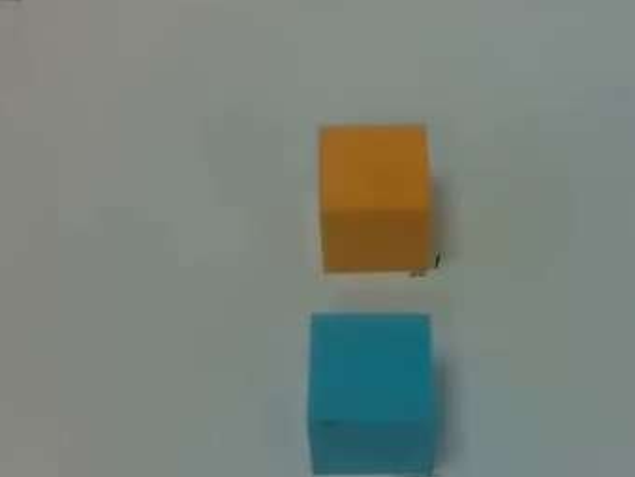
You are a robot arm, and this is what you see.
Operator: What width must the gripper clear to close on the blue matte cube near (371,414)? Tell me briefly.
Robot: The estimated width of the blue matte cube near (371,414) is 1.6 inches.
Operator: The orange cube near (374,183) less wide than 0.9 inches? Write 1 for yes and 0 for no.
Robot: 0
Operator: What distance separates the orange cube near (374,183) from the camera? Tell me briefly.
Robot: The estimated depth of the orange cube near (374,183) from the camera is 16.3 inches.
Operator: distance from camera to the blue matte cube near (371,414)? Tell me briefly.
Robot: The blue matte cube near (371,414) lies at roughly 14.2 inches from the camera.
